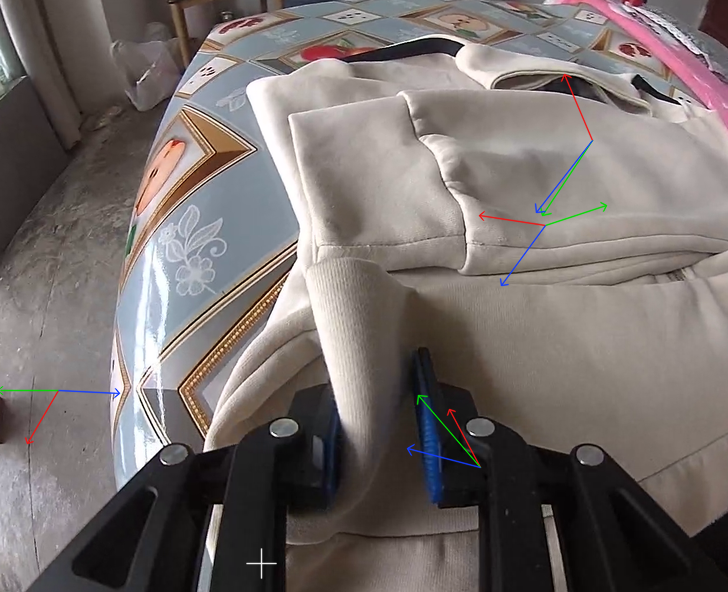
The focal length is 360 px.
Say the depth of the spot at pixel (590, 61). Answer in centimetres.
34.1 cm

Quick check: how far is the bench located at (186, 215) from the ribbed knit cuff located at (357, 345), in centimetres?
14.4 cm

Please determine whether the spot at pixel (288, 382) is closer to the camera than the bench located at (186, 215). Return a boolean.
true

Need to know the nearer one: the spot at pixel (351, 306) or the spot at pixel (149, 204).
the spot at pixel (351, 306)

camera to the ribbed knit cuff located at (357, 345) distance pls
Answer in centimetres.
9.6 cm

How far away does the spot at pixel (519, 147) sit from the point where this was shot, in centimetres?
19.0 cm

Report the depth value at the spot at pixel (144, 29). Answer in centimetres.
104.6 cm

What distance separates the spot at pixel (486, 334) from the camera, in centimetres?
12.7 cm

